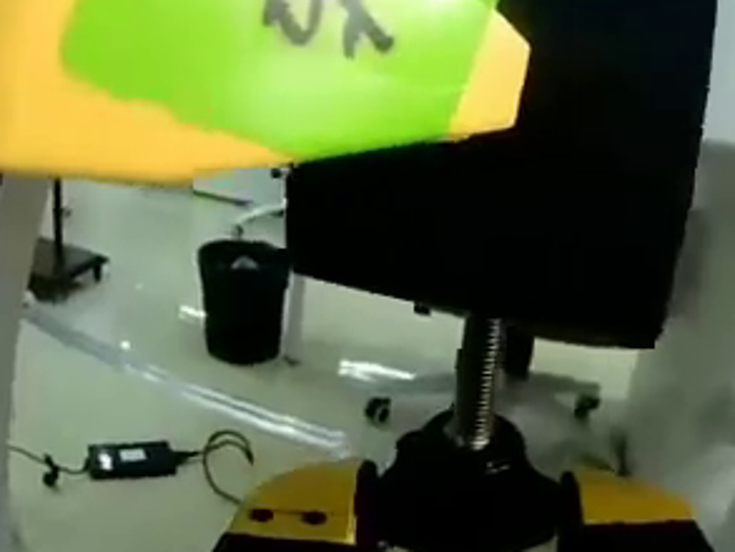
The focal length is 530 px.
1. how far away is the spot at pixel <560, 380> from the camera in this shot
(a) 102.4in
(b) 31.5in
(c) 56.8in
(c) 56.8in
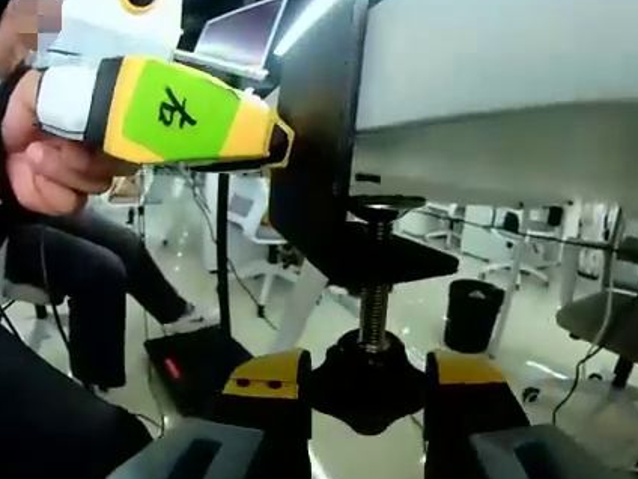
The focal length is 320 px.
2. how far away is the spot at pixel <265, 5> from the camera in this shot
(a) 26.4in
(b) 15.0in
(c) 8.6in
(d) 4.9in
(a) 26.4in
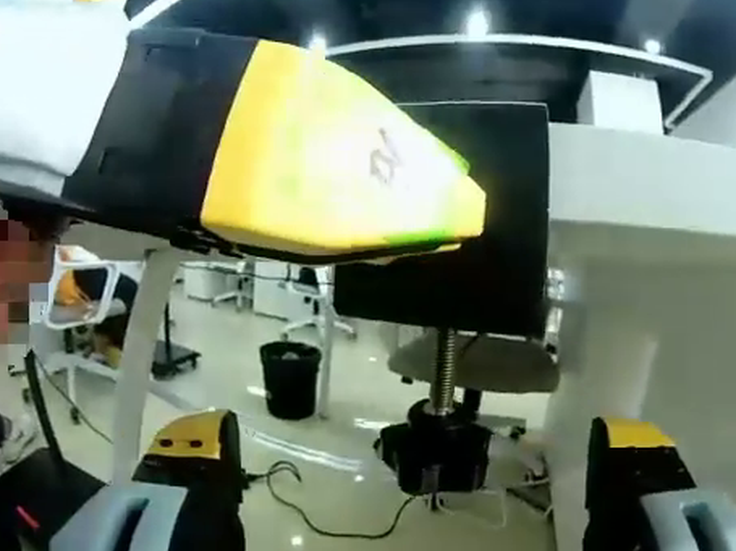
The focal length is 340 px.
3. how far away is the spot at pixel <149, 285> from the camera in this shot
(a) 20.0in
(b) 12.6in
(a) 20.0in
